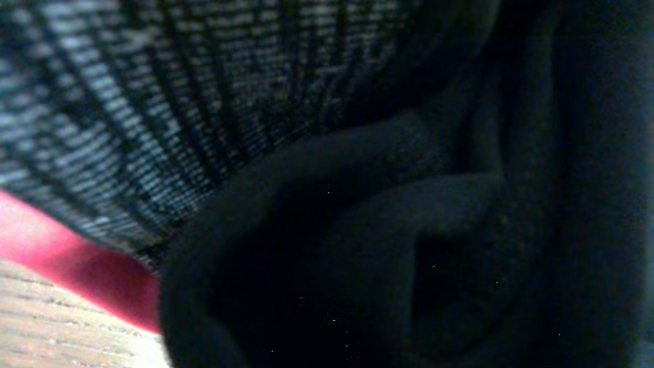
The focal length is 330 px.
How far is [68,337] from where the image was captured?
9.6cm

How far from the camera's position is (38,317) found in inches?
3.62

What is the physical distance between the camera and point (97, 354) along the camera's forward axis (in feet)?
0.327

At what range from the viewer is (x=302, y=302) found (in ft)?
0.250

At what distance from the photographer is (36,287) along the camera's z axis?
0.089 metres

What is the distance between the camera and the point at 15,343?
94 millimetres

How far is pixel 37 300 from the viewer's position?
0.090 metres

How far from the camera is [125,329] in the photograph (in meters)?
0.098

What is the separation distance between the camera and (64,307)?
0.092 m
